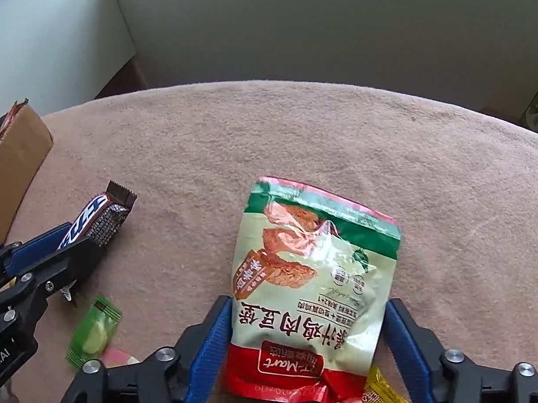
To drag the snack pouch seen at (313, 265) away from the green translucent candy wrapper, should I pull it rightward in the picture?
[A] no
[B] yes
[B] yes
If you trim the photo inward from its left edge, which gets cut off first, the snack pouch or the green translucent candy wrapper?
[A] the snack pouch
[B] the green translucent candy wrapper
[B] the green translucent candy wrapper
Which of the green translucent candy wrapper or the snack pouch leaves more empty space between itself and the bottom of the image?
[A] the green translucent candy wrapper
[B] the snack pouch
[B] the snack pouch
